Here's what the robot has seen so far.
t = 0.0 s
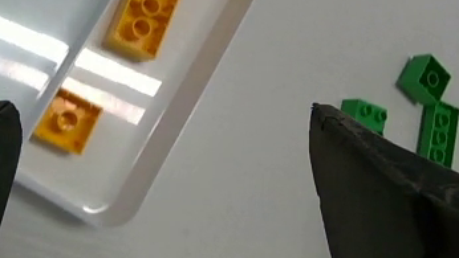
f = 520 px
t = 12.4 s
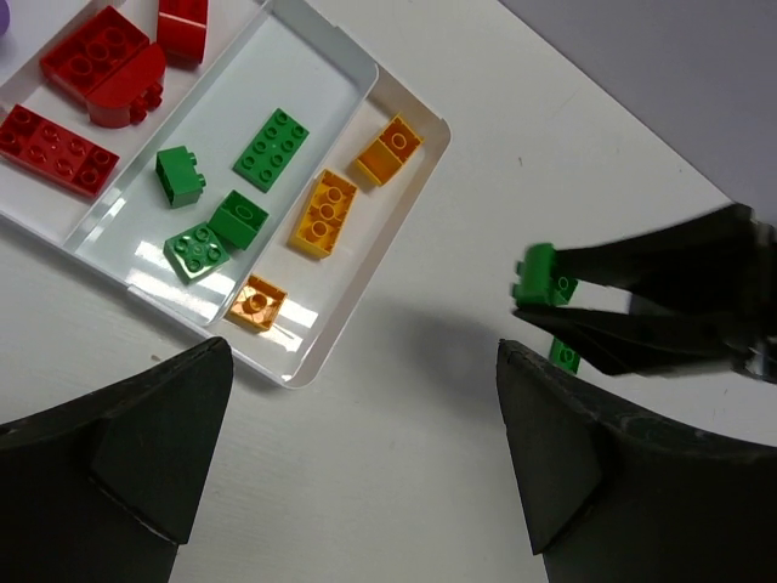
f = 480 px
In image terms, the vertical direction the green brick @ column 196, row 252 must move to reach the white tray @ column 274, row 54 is up.
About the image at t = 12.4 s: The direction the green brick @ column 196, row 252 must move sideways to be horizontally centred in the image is right.
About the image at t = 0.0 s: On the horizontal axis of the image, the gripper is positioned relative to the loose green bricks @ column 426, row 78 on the left.
